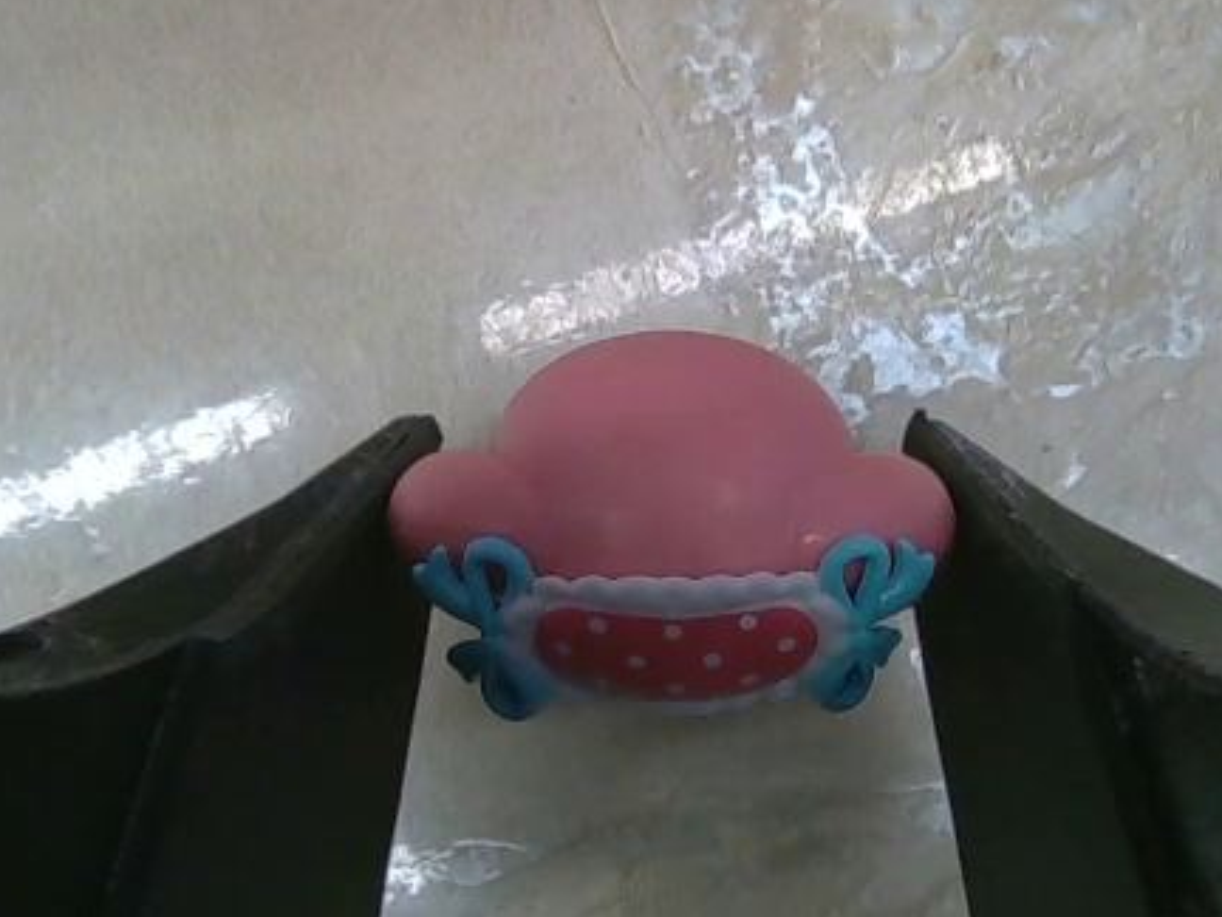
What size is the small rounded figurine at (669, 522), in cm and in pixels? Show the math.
True size ≈ 5.9 cm
Edges: (394, 530), (951, 515)
Apparent size = √((951 - 394)² + (530 - 515)²) = 557 px
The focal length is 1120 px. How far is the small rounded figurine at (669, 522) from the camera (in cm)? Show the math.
Distance from the camera = focal length · true size / apparent size = 1120 · 5.9 / 557 = 11.9 cm
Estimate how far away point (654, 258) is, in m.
0.17
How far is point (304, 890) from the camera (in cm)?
9.4
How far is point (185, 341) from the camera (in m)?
0.17
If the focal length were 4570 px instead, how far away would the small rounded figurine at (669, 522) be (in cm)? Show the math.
Distance from the camera = focal length · true size / apparent size = 4570 · 5.9 / 557 = 48.4 cm
